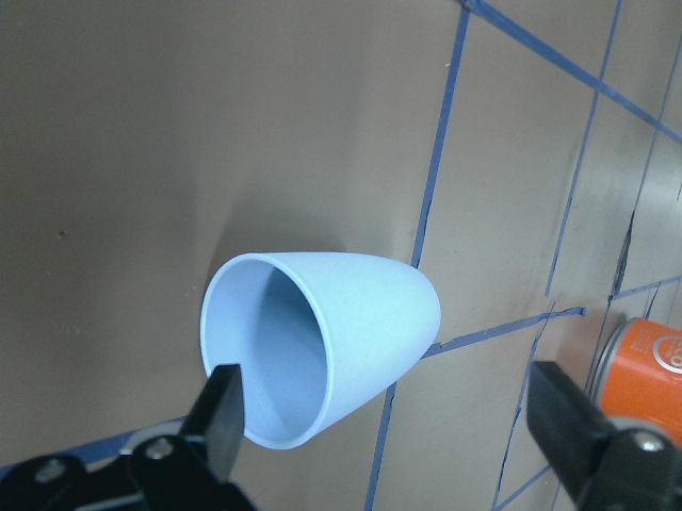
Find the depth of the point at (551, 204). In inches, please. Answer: about 18.4in
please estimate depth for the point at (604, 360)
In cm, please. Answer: about 71.3cm
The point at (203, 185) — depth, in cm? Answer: about 21.2cm
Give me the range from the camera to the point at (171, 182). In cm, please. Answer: about 20.2cm
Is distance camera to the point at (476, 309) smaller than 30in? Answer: yes
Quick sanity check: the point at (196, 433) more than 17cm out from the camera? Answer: no
